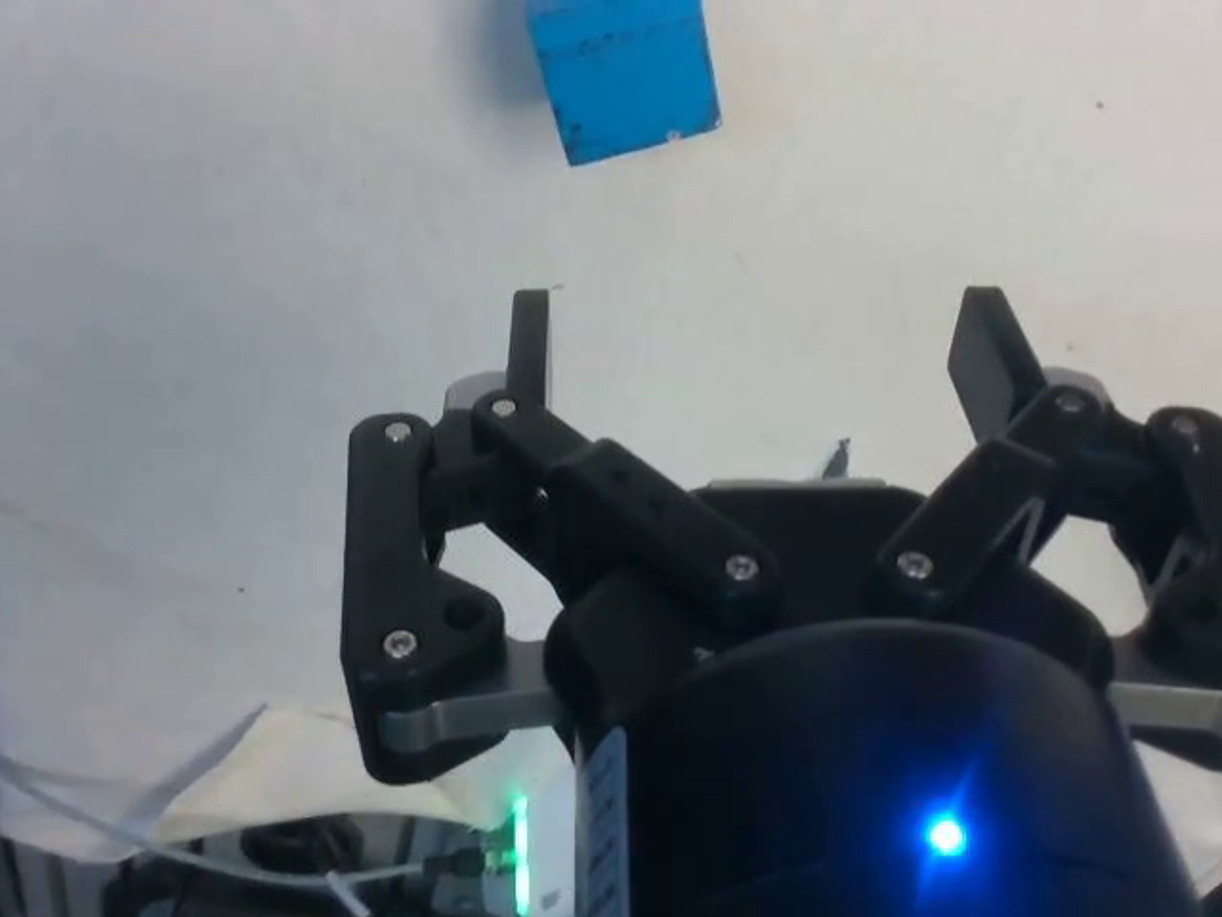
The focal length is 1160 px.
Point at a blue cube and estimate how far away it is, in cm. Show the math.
Location: (621, 77)
Edge pixels: (545, 84), (709, 55)
Apparent size = √((709 - 545)² + (84 - 55)²) = 167 px
Real size ≈ 4.9 cm
Distance = focal length × real size / apparent size = 1160 × 4.9 / 167 = 34.0 cm
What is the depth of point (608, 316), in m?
0.464
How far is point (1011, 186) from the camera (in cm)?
44.0
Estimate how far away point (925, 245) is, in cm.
45.4
